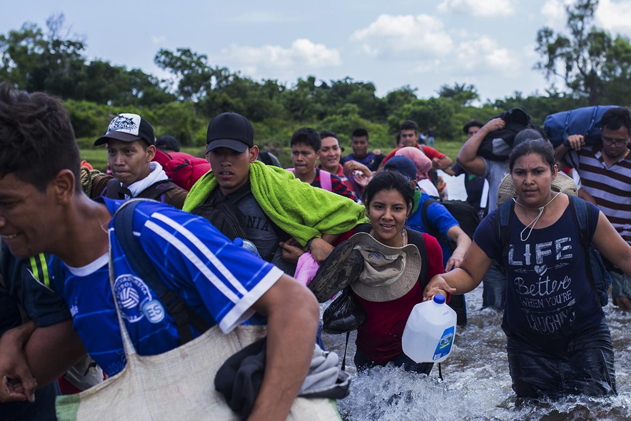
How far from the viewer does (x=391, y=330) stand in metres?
4.99

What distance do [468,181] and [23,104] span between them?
30.4ft

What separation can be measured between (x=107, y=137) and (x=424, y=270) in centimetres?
231

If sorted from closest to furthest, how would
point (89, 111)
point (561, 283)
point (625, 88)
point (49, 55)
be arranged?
point (561, 283)
point (89, 111)
point (49, 55)
point (625, 88)

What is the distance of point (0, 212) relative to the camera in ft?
6.49

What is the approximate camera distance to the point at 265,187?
5336 millimetres

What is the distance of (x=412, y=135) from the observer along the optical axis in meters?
11.6

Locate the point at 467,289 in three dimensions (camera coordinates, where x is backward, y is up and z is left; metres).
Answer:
(-4.89, -0.48, -0.93)

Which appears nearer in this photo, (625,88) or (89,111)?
(89,111)

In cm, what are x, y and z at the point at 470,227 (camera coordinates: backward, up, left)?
(-702, -15, -135)

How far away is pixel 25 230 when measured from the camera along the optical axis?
200 cm

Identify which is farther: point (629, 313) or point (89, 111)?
point (89, 111)

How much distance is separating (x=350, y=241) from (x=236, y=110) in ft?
134

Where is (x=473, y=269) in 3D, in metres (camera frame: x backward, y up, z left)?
(-4.82, -0.35, -0.95)

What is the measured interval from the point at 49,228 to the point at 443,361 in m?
5.65

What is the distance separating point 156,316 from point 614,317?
7.68m

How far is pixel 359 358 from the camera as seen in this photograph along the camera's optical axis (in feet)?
17.4

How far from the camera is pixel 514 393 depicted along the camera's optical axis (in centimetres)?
572

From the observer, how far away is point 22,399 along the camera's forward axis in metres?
2.39

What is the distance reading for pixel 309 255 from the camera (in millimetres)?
5235

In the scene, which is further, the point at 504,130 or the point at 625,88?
the point at 625,88

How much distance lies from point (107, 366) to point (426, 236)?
3.07 meters

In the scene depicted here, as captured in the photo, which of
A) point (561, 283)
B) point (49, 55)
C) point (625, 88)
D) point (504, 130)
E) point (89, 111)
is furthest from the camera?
point (625, 88)
